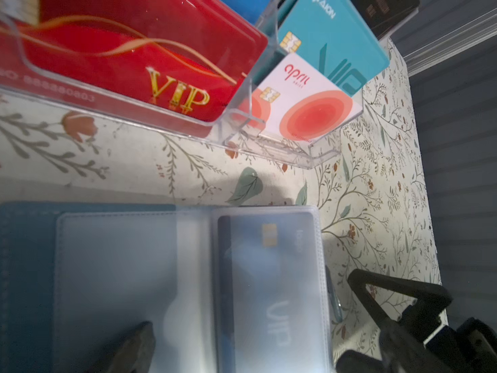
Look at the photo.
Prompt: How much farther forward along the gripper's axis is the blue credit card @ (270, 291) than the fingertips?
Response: Approx. 1.0 in.

